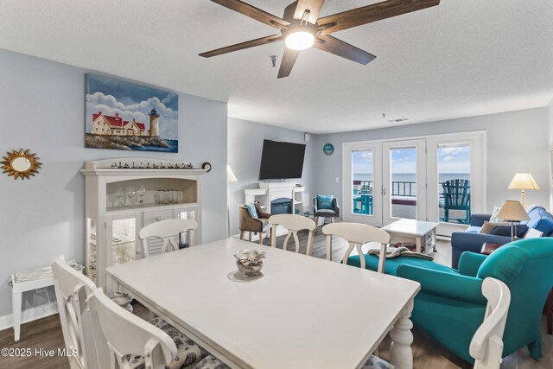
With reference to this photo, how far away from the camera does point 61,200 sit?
8.96 ft

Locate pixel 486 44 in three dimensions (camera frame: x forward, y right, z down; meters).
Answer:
(2.30, 1.78, -1.18)

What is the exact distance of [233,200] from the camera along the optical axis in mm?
5309

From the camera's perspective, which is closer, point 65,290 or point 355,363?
point 355,363

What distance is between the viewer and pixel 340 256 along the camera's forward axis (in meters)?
4.36

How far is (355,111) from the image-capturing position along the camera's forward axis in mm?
4707

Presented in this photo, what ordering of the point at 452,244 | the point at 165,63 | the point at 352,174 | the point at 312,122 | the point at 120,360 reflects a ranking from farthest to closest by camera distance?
the point at 352,174 > the point at 312,122 > the point at 452,244 > the point at 165,63 > the point at 120,360

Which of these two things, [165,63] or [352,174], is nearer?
[165,63]

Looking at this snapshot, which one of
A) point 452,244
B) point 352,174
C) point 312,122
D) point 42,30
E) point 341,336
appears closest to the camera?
point 341,336

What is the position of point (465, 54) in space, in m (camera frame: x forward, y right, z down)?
(2.50, 1.73, -1.19)

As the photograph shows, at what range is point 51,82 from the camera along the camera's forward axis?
8.68ft

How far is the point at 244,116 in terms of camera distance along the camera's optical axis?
5121mm

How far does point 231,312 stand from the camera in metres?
1.15

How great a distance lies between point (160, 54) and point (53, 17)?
0.78 meters

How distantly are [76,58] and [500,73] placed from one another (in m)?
4.32

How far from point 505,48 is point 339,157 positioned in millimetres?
4770

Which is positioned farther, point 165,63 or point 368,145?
point 368,145

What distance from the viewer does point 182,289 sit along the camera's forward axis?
138cm

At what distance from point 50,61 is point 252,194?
3.55m

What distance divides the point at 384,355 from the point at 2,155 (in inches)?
141

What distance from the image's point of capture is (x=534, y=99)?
404 centimetres

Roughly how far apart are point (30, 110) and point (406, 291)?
339 centimetres

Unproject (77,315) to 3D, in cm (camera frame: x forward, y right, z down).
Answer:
(108, -79, 52)
